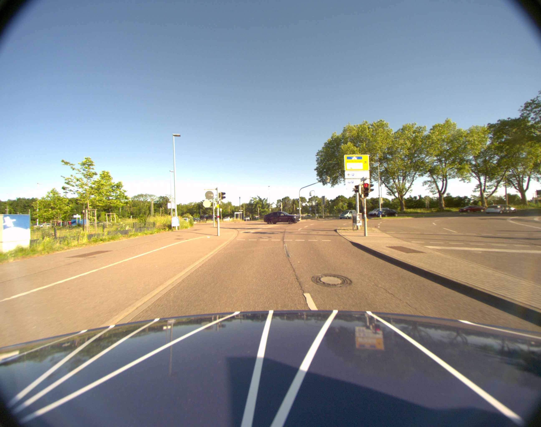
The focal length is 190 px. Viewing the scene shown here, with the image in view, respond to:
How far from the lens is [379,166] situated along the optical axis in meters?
46.7

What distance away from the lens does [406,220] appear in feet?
79.5

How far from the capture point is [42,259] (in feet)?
22.2

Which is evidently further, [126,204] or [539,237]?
[126,204]

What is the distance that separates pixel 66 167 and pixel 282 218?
1978 cm

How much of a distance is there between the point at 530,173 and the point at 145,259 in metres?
81.1

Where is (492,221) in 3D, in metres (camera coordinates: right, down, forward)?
(21.42, 0.62, 18.44)

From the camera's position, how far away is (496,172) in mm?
47765

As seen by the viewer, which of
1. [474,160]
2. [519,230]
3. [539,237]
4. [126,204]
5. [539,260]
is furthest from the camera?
[474,160]

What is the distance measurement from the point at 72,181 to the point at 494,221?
3683 cm

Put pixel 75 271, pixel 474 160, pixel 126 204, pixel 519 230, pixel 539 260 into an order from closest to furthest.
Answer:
pixel 75 271
pixel 539 260
pixel 519 230
pixel 126 204
pixel 474 160

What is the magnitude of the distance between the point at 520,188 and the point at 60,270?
82.9 m

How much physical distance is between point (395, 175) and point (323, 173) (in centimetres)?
1704

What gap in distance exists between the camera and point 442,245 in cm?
851

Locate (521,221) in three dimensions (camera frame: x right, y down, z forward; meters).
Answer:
(23.46, 0.57, 17.85)

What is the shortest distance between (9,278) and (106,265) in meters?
1.90

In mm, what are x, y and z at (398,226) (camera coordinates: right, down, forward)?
(11289, 1002, 16833)

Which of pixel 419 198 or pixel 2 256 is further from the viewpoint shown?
pixel 419 198

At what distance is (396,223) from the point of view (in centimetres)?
2010

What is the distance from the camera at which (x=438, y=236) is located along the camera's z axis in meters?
11.1

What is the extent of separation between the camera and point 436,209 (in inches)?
1975

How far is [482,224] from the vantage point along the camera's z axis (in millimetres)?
16731
